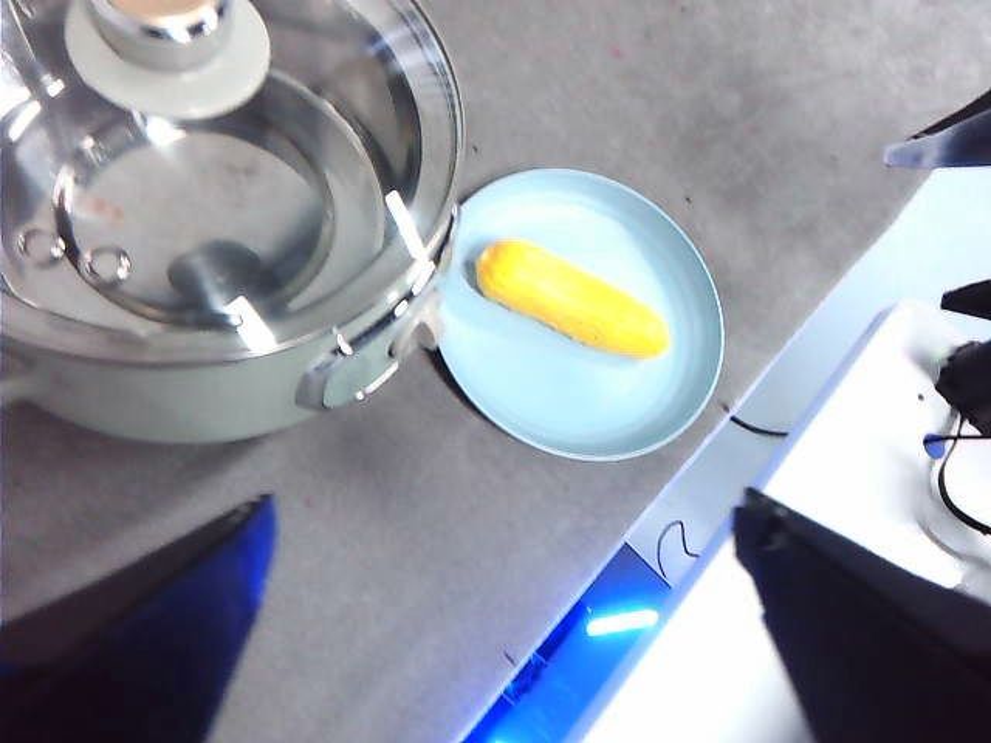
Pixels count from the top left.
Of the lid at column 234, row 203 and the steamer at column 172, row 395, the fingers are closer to the steamer.
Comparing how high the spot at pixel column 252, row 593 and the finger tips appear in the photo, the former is lower.
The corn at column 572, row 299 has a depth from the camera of 43 cm.
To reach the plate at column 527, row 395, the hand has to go right.
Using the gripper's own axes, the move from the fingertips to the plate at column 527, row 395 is 1 cm to the right, 9 cm down and 29 cm forward.
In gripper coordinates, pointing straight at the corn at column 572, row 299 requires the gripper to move down.
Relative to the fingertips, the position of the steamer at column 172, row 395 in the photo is higher.
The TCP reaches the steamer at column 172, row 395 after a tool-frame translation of 13 cm to the left, 4 cm down and 14 cm forward.
